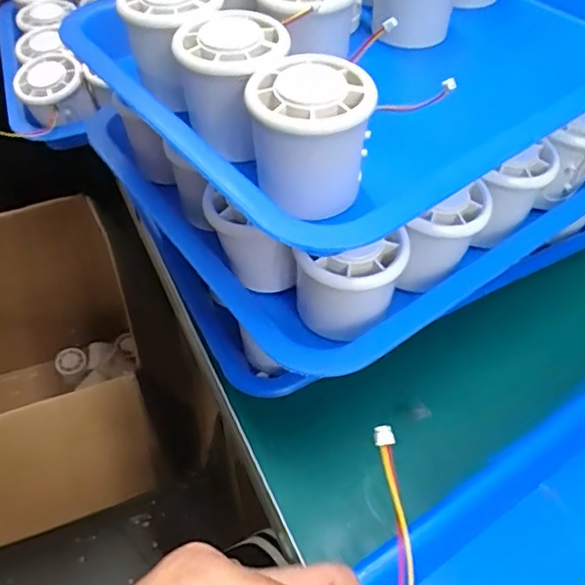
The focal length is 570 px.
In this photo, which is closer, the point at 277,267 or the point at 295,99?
the point at 295,99

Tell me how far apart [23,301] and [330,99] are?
0.97 meters

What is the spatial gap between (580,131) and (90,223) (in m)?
0.79

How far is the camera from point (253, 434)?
0.35 meters

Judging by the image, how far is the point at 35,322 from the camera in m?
1.12

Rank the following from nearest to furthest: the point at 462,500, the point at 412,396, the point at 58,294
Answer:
the point at 462,500
the point at 412,396
the point at 58,294

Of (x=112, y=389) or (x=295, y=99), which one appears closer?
(x=295, y=99)

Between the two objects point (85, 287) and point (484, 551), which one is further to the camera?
point (85, 287)

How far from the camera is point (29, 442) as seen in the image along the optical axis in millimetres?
699

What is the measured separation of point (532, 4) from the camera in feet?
1.45

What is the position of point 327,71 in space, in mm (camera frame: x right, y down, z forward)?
(16, -100, 258)

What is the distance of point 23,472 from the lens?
706 mm

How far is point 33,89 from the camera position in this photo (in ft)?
1.54

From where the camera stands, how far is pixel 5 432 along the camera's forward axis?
0.69 m

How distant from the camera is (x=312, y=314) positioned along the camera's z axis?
0.30 meters

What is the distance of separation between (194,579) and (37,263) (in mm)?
919

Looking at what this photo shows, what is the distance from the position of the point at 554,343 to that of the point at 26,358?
1.07 m

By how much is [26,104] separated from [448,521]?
1.439 feet

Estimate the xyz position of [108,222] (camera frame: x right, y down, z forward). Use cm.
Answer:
(-31.3, -11.9, 97.2)

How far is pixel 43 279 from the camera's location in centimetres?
103.6

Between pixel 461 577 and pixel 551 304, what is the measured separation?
194mm

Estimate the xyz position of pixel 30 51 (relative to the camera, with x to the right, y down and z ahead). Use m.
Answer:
(-0.233, -0.214, 0.507)

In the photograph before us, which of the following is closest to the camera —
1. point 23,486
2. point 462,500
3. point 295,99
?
point 295,99
